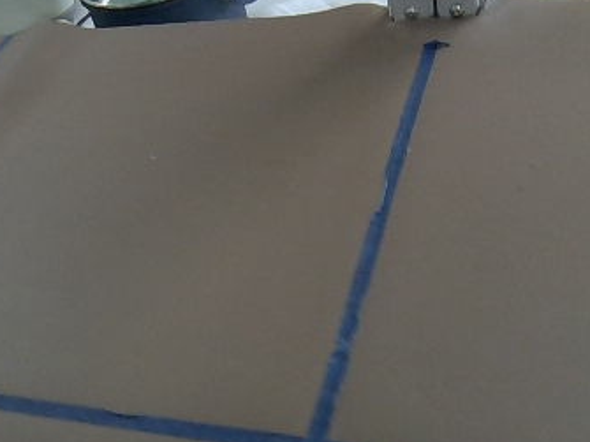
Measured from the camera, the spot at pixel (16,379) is 43.1 centimetres away.
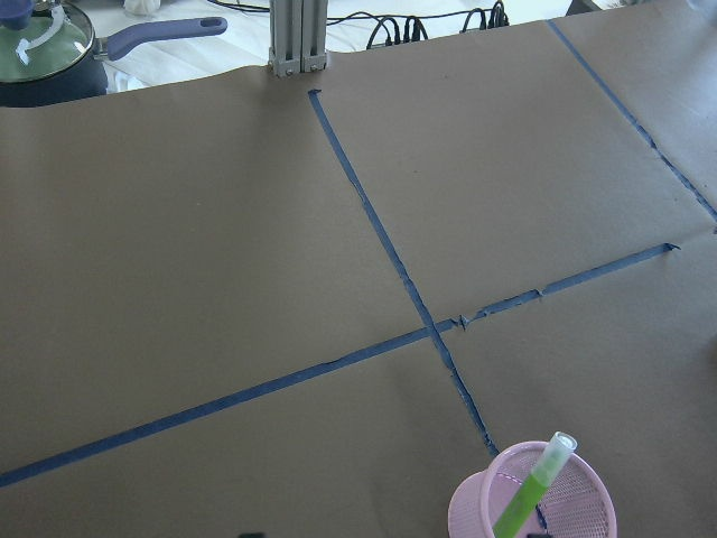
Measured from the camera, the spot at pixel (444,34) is 88.8 centimetres away.
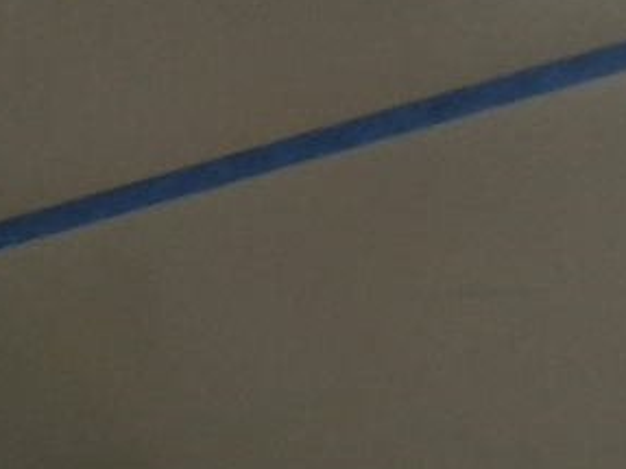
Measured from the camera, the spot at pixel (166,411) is 32.9 centimetres away.
